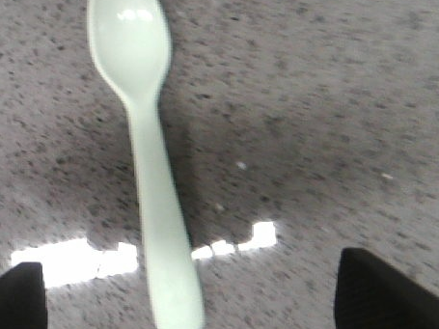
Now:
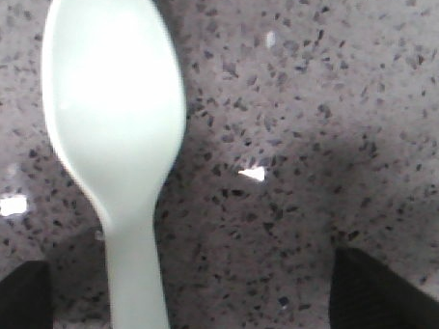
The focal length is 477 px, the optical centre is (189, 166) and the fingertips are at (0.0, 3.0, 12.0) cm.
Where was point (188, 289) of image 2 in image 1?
[181, 159]
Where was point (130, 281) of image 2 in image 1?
[146, 141]
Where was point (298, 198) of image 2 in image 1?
[243, 98]
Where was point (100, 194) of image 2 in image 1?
[124, 90]
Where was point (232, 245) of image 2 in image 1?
[205, 129]
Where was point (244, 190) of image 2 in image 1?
[209, 94]
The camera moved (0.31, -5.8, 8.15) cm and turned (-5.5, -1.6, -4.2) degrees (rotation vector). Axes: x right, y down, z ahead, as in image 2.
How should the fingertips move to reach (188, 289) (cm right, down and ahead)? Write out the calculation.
Match in image 1: (181, 159)
Lens distortion: small
Without the rotation = (181, 159) rotated by (5.5, 1.6, 4.2) degrees = (197, 113)
Shift in y = 113 - 289 = -176 px
Pixels from centre = 113 - 166 = -53 px
Depth = (focal length × move down - pixels from centre × move ahead) / shift = (477 × (-5.8) - (-53) × 8.15) / (-176) = (-2766.6 - (-431.95)) / (-176) = -2334.65 / (-176) = 13.3 cm
Right of the camera = (x - centre x) × depth / focal length = (188 - 189) × 13.3 / 477 = 0.0 cm
Down from the camera = (y - centre y) × depth / focal length = (289 - 166) × 13.3 / 477 = 3.4 cm
Offset = (right, down, depth) - fingertips = (0.0, 3.4, 13.3) - (0.0, 3.0, 12.0) = (0.0, 0.4, 1.3) cm
Between the fingers? maybe
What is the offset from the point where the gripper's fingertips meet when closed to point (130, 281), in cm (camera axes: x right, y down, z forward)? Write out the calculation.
Match in image 1: (146, 141)
Lens distortion: small
Without the rotation = (146, 141) rotated by (5.5, 1.6, 4.2) degrees = (163, 92)
Shift in y = 92 - 281 = -189 px
Pixels from centre = 92 - 166 = -74 px
Depth = (focal length × move down - pixels from centre × move ahead) / shift = (477 × (-5.8) - (-74) × 8.15) / (-189) = (-2766.6 - (-603.1)) / (-189) = -2163.5 / (-189) = 11.4 cm
Right of the camera = (x - centre x) × depth / focal length = (130 - 189) × 11.4 / 477 = -1.4 cm
Down from the camera = (y - centre y) × depth / focal length = (281 - 166) × 11.4 / 477 = 2.7 cm
Offset = (right, down, depth) - fingertips = (-1.4, 2.7, 11.4) - (0.0, 3.0, 12.0) = (-1.4, -0.3, -0.6) cm
Between the fingers? yes
